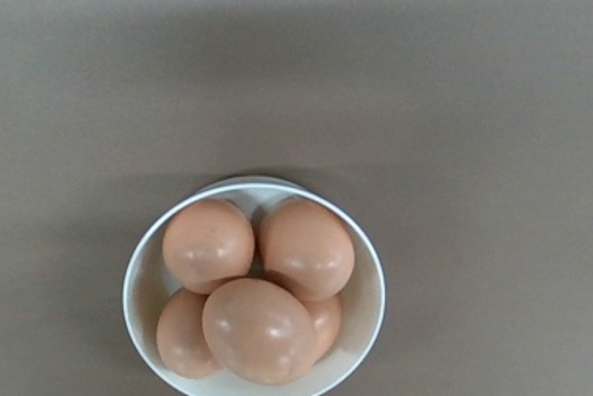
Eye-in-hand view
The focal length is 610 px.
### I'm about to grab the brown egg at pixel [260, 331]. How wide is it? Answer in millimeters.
roughly 50 mm

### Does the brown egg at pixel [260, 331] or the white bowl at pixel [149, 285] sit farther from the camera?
I think the white bowl.

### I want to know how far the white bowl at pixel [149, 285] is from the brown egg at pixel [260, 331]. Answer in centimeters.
My estimate is 6.8 cm.

